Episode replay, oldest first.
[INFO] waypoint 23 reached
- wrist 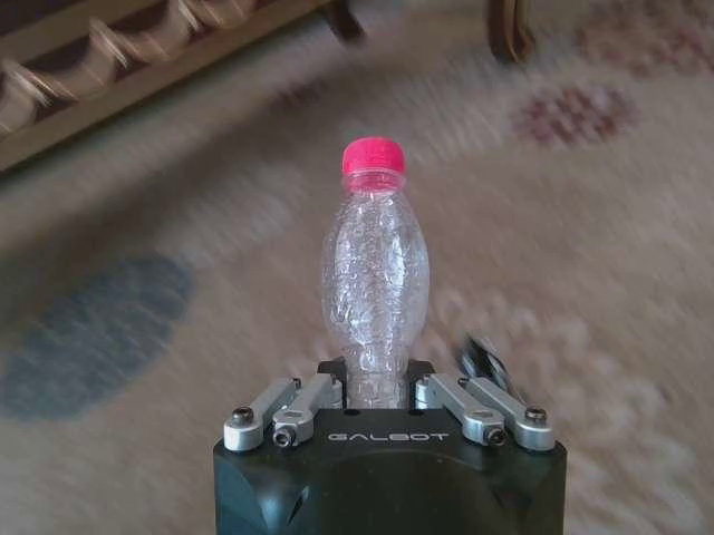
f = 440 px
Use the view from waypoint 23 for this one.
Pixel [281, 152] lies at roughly 103.1 cm from the camera.
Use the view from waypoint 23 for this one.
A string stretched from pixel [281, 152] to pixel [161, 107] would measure 86.7 cm.
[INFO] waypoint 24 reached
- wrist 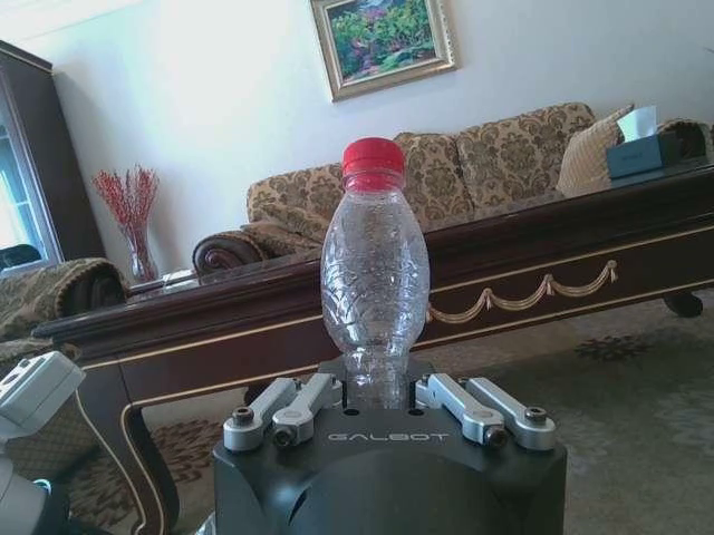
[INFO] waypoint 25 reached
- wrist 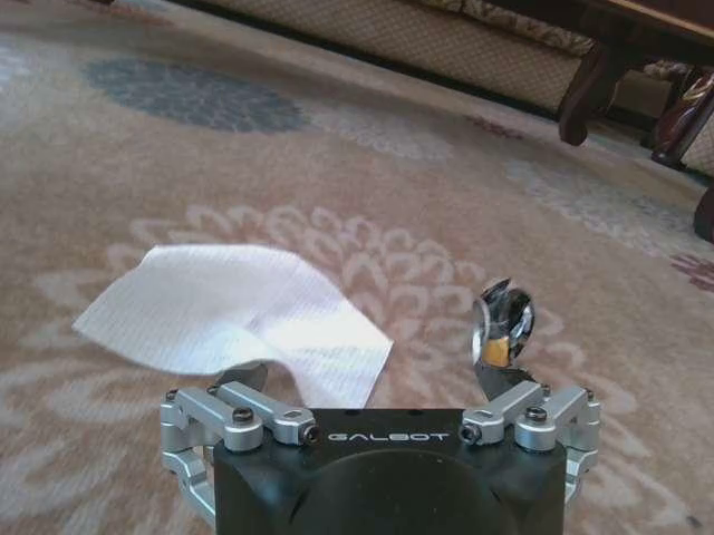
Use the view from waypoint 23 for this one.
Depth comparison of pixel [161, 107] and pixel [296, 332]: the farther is pixel [161, 107].
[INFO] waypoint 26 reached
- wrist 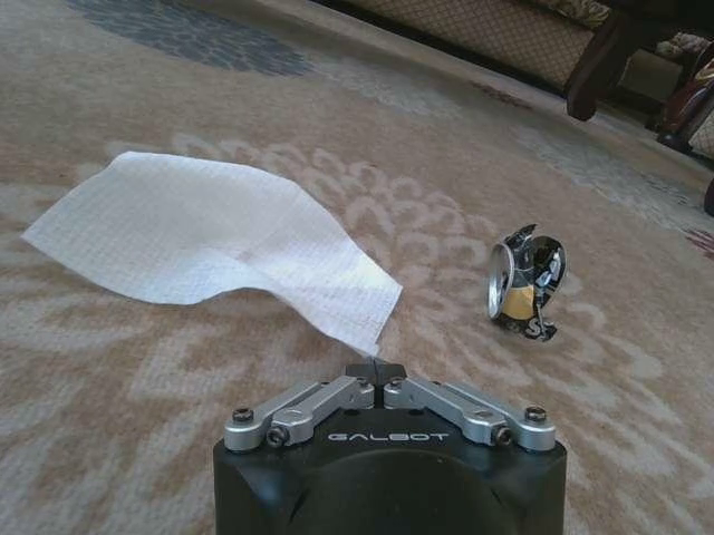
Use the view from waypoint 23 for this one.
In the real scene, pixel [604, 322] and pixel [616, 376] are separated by 6.7 cm, point to point.
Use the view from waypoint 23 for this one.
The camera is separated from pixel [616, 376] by 43.8 cm.
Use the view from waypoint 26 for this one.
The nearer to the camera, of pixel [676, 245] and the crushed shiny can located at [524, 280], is the crushed shiny can located at [524, 280].
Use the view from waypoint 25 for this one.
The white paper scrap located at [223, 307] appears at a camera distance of 29.6 cm.
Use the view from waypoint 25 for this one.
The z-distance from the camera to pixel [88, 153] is 45.7 cm.
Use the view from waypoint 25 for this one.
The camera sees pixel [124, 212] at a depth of 38.3 cm.
